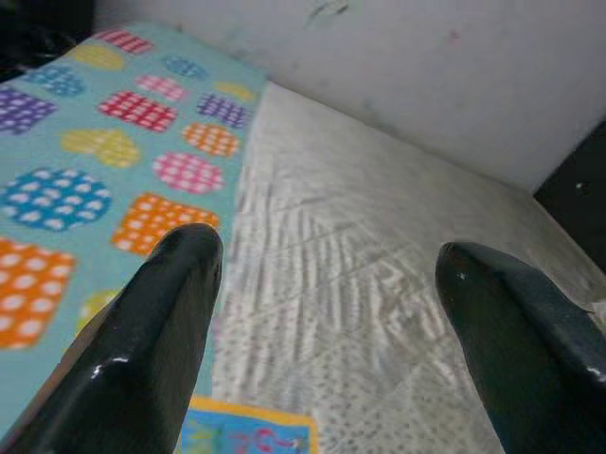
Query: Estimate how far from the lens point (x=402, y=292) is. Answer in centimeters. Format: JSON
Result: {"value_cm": 70.9}
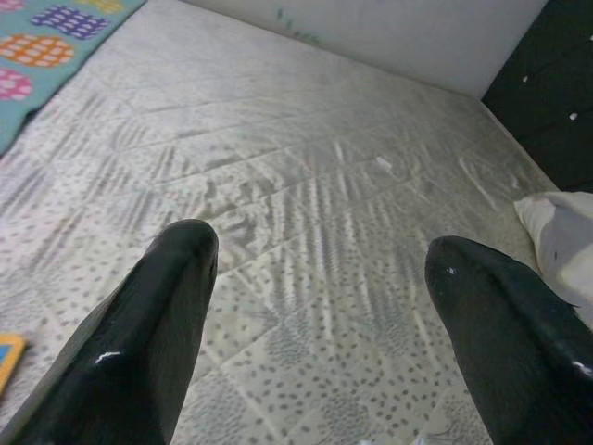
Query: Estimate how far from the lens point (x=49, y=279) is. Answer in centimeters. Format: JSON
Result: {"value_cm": 41.4}
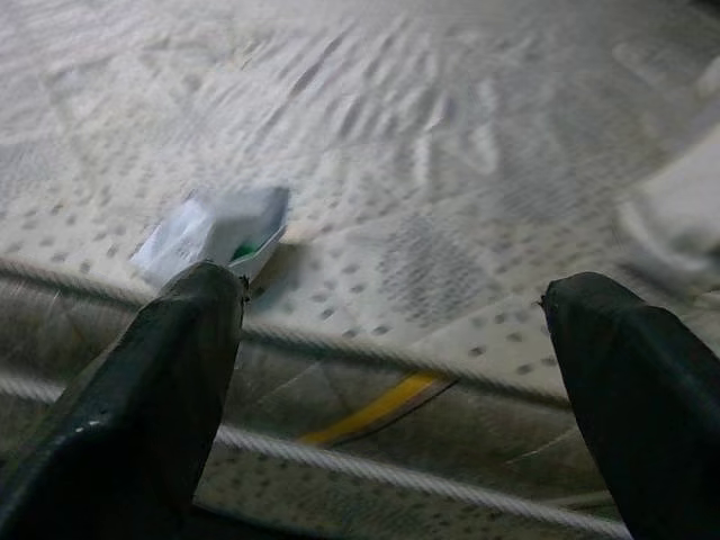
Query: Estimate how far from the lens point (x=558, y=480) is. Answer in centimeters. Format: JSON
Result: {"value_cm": 24.4}
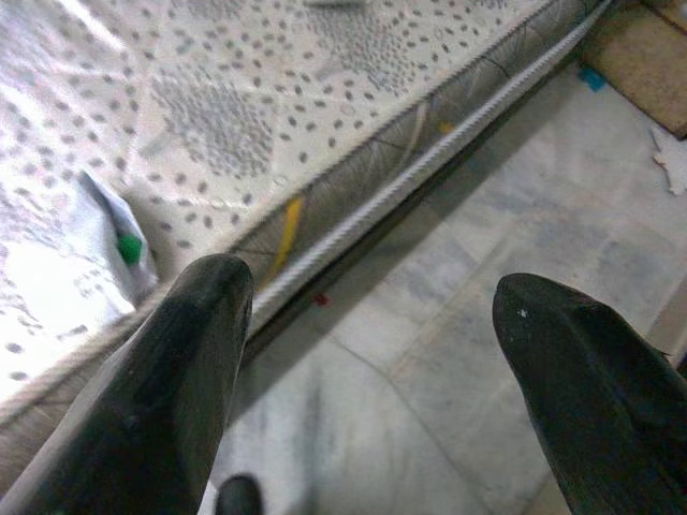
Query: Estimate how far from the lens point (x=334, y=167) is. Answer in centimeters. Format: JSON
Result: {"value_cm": 33.8}
